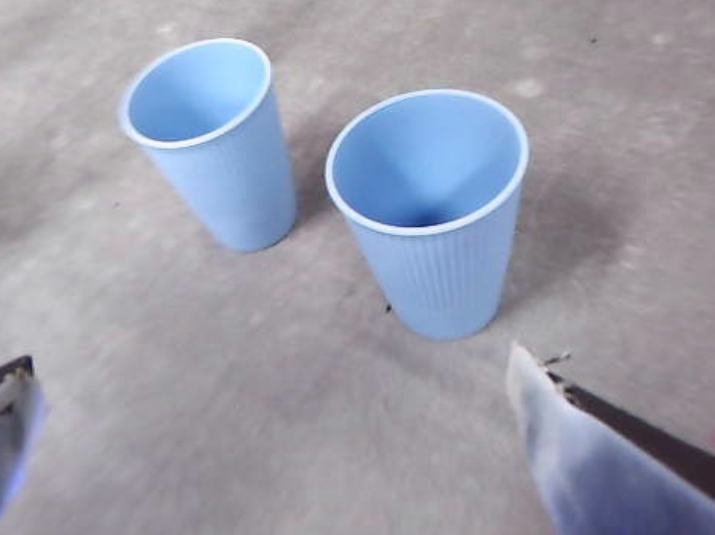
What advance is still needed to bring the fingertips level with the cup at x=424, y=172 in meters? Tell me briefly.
That'd be 0.210m.
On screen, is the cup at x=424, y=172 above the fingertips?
Yes.
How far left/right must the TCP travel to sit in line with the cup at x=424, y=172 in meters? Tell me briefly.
Estimate: 0.070m right.
